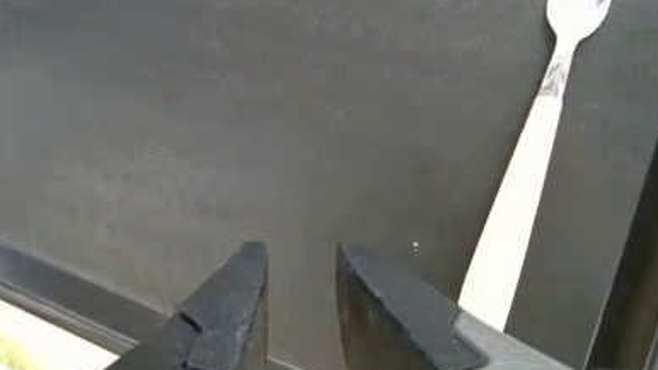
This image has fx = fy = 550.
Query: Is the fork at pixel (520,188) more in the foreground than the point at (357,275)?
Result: nope
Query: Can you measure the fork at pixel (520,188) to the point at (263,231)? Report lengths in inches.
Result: Approximately 4.6 in.
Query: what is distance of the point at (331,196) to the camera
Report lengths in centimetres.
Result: Maybe 26.3 cm.
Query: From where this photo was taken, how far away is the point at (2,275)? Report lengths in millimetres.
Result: Depth: 277 mm.
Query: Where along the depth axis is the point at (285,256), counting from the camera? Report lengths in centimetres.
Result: The camera is 26.5 cm from the point at (285,256).
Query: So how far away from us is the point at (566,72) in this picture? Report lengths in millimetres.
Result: About 247 mm.
